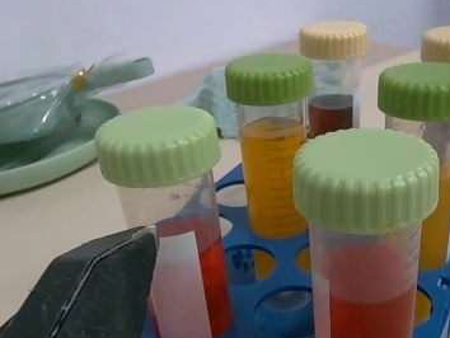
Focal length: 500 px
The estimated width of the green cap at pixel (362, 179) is 33 mm.
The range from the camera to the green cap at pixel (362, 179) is 111 mm.
